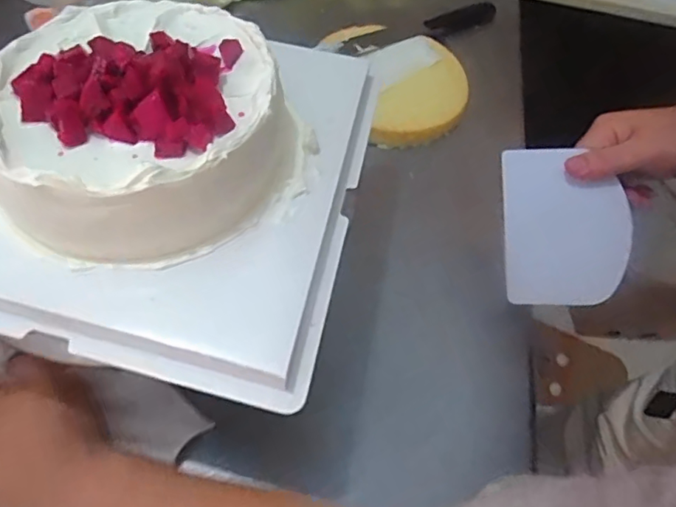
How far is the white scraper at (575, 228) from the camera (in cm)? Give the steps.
Edges: (566, 148), (567, 307)
Real size ≈ 13.1 cm
Size in pixels = √((567 - 566)² + (307 - 148)²) = 159 px
Focal length ≈ 550 px
Distance = focal length · real size / size in pixels = 550 · 13.1 / 159 = 45.3 cm
